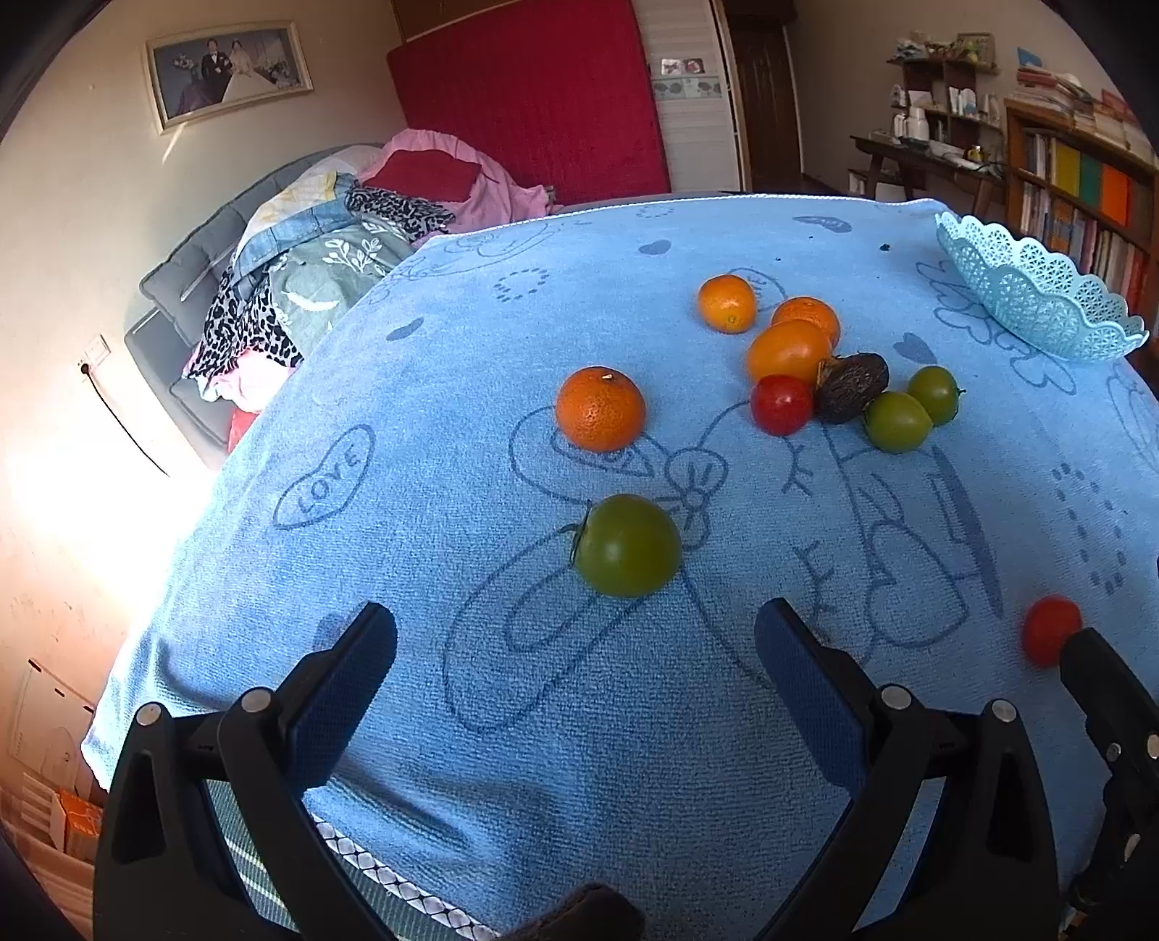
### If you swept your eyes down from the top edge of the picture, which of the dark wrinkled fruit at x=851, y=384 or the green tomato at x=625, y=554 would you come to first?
The dark wrinkled fruit

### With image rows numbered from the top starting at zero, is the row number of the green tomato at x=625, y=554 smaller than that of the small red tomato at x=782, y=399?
No

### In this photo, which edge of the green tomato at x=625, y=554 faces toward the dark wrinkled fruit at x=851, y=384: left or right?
Right

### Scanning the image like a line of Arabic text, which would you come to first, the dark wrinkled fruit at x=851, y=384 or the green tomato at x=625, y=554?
The dark wrinkled fruit

